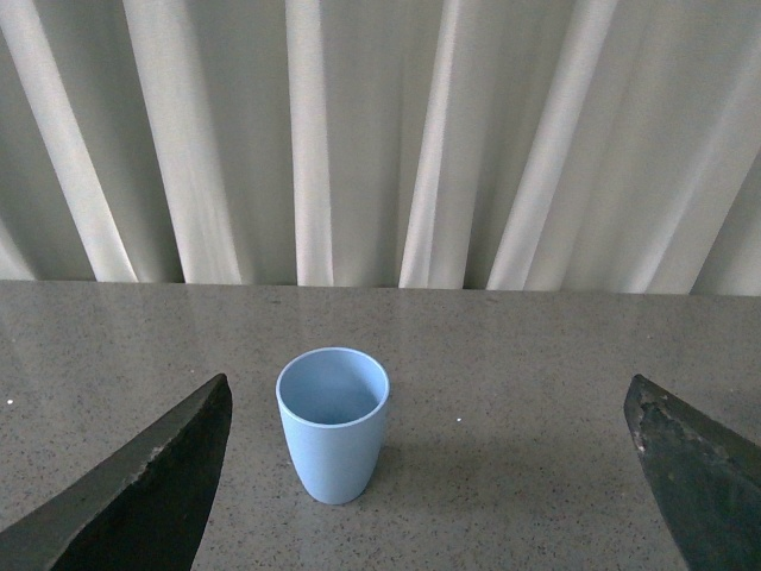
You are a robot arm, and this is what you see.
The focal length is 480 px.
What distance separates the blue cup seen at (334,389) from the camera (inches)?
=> 14.9 in from the camera.
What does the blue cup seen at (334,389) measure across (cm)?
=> Around 6.9 cm, I'd say.
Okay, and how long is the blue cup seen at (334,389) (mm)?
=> It's 118 mm long.
